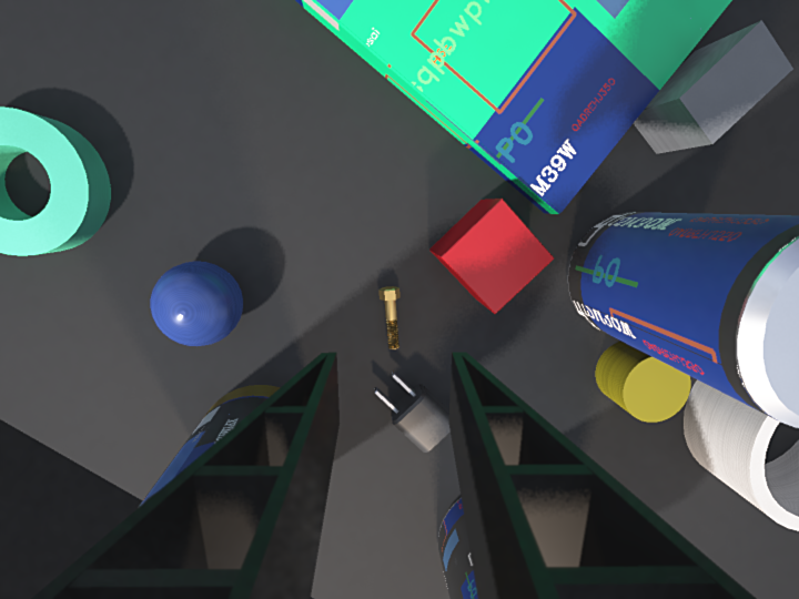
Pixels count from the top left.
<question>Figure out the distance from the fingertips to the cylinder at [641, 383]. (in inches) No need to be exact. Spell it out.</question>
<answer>seven inches</answer>
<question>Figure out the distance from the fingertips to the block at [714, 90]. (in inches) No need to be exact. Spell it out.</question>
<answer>eight inches</answer>
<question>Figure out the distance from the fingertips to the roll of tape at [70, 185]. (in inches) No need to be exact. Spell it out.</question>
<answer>seven inches</answer>
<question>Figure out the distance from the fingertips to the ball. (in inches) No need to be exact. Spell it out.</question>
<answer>five inches</answer>
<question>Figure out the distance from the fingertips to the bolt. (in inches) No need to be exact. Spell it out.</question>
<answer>five inches</answer>
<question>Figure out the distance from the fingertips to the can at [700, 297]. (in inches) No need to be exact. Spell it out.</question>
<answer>four inches</answer>
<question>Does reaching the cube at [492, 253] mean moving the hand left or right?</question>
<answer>right</answer>
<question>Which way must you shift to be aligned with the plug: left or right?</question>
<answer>right</answer>
